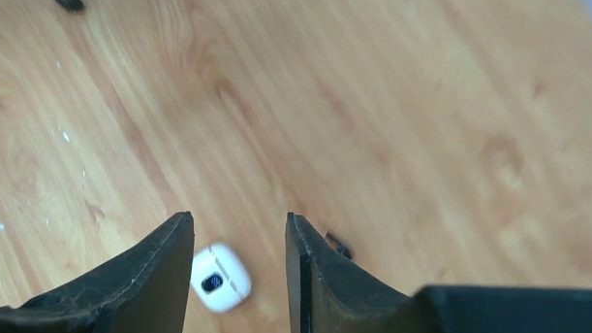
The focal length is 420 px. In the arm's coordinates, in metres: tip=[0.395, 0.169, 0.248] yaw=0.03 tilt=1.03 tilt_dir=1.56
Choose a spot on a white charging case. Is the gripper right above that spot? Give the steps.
White charging case: at (220, 279)
Spot straight below the gripper: (231, 233)
Gap right in the image ≈ -0.009 m
Gap up in the image ≈ -0.038 m
Image right, in the arm's axes = (cos(yaw), sin(yaw)) = (cos(0.03), sin(0.03)) = (1.000, 0.030)
Image up, in the arm's axes = (-sin(yaw), cos(yaw)) = (-0.030, 1.000)
Move = gap right * image right + gap up * image up = -0.009 * (1.000, 0.030) + (-0.038) * (-0.030, 1.000) = (-0.008, -0.038) m
New position = tip + move = (0.395, 0.169) + (-0.008, -0.038) = (0.387, 0.131) m
Distance to move = sqrt((-0.008)^2 + (-0.038)^2) = 0.039 m
Lined up (within 0.02 m)? 0.039 >= 0.02, so no
